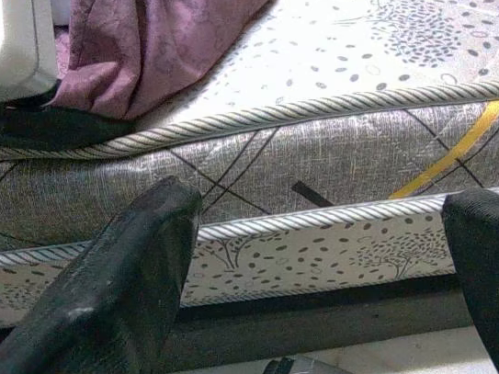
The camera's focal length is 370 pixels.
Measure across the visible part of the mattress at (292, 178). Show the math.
Physical size ≈ 26.7 cm
Edges: (274, 0), (305, 291)
Size in the image = √((305 - 274)² + (291 - 0)²) = 293 px
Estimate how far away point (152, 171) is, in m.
0.216
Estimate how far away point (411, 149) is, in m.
0.231
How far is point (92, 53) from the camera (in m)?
0.199
